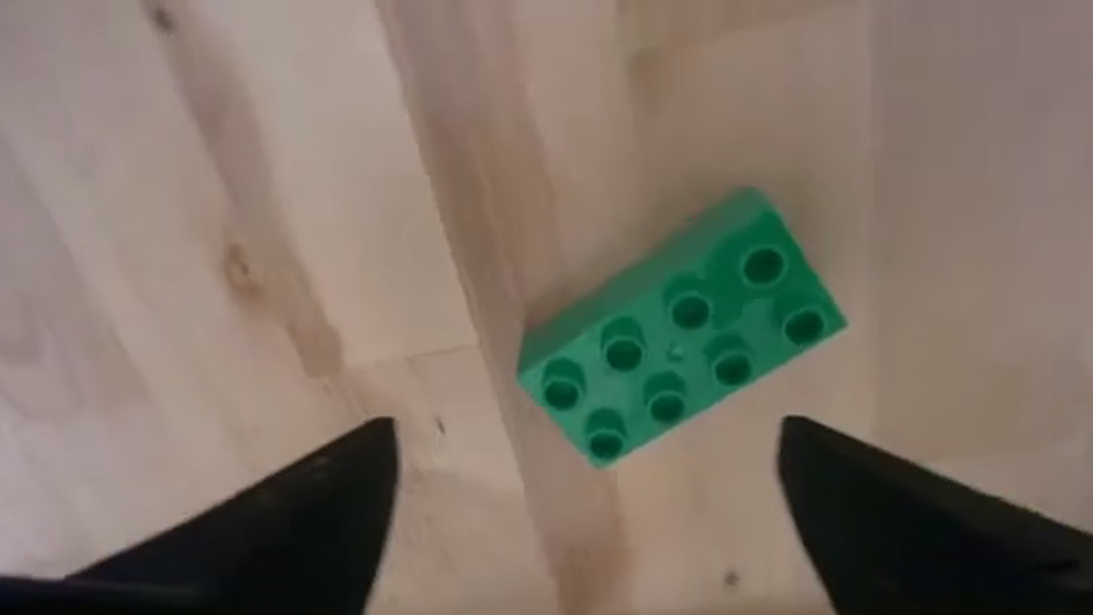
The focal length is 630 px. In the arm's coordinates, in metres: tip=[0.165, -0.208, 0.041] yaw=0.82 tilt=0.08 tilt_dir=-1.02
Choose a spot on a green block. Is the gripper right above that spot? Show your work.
Green block: at (721, 307)
Spot straight below the gripper: (580, 367)
Error right in the picture ~ 0.030 m
Error up in the picture ~ 0.015 m
Picture right, in the arm's axes = (cos(yaw), sin(yaw)) = (cos(0.82), sin(0.82)) = (0.682, 0.731)
Picture up, in the arm's axes = (-sin(yaw), cos(yaw)) = (-0.731, 0.682)
Move = error right * picture right + error up * picture up = 0.030 * (0.682, 0.731) + 0.015 * (-0.731, 0.682) = (0.009, 0.032) m
Goal = tip + move = (0.165, -0.208) + (0.009, 0.032) = (0.174, -0.176) m
Distance to move = sqrt(0.009**2 + 0.032**2) = 0.033 m
Lined up (within 0.02 m)? 0.033 >= 0.02, so no
